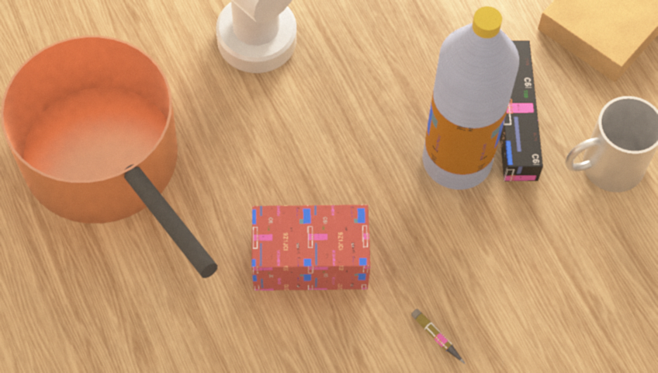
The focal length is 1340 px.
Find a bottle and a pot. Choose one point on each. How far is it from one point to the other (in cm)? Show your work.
Bottle: pixel (469, 101), depth ≈ 147.5 cm
Pot: pixel (97, 134), depth ≈ 168.5 cm
Offset across the image ≈ 44.6 cm
Depth offset = 168.5 - 147.5 = 21.0 cm
Distance = √(offset across the image² + depth offset²) = √(44.6² + 21.0²) = 49.3 cm
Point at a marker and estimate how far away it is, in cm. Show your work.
Location: (435, 333)
Edge pixels: (413, 311), (464, 363)
Size in the image = √((464 - 413)² + (363 - 311)²) = 73 px
Actual size ≈ 8.4 cm
Distance from the camera = focal length · actual size / size in the image = 1340 · 8.4 / 73 = 154.2 cm
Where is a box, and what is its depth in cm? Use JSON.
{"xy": [521, 124], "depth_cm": 166.1}
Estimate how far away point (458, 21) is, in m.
1.776
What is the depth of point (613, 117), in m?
1.647
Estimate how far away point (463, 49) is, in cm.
143.8
